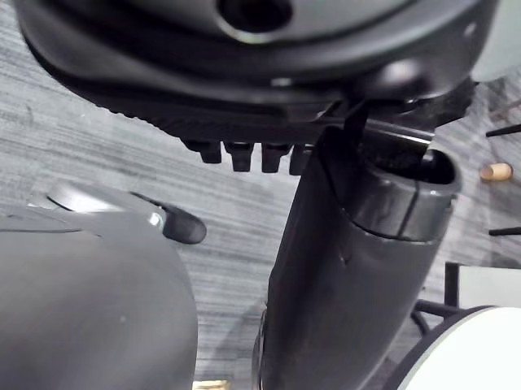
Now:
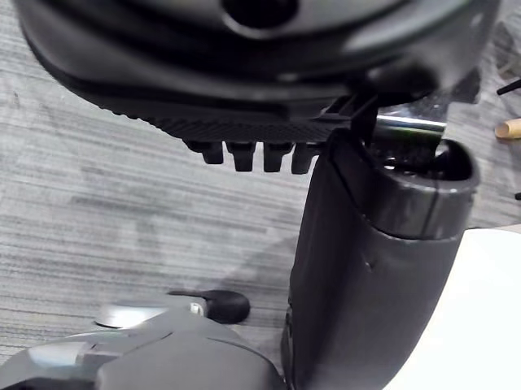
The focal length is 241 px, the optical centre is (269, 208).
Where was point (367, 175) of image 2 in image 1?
on the gripper
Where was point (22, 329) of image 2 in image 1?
hidden
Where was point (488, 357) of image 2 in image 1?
out of view
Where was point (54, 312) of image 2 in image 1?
hidden
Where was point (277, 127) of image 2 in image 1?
on the gripper
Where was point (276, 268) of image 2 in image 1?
hidden
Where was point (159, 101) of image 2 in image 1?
on the gripper
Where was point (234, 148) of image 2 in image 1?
on the gripper
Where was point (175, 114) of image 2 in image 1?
on the gripper
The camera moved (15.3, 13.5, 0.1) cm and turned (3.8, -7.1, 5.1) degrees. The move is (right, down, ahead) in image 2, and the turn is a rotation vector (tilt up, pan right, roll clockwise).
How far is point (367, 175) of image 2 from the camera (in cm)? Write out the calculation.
Same point in image 1: it moves with the camera, so can't triangulate
Depth ≈ 4.7 cm
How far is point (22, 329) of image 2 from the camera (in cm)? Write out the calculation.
Same point in image 1: hidden, so can't triangulate
Depth ≈ 50.8 cm
